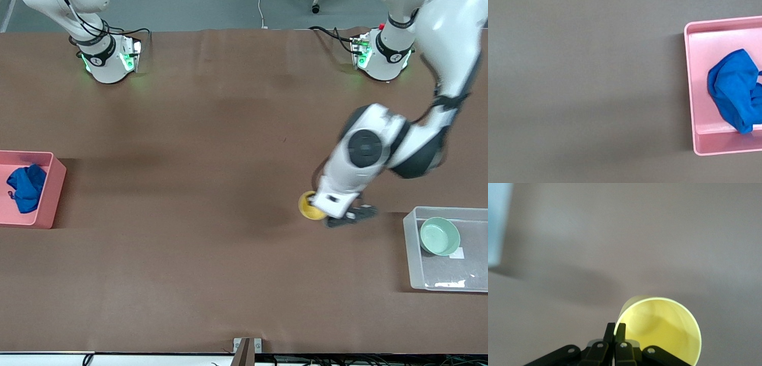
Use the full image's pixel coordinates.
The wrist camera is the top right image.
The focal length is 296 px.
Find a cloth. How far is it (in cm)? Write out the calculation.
Location: (741, 98)
Edge pixels: (726, 56), (761, 123)
Apparent size = √((761 − 726)² + (123 − 56)²) = 76 px
True size ≈ 15.2 cm
Depth = focal length × true size / apparent size = 296 × 15.2 / 76 = 59.2 cm
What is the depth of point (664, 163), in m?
0.66
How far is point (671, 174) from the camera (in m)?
0.66
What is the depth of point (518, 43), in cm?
62.0
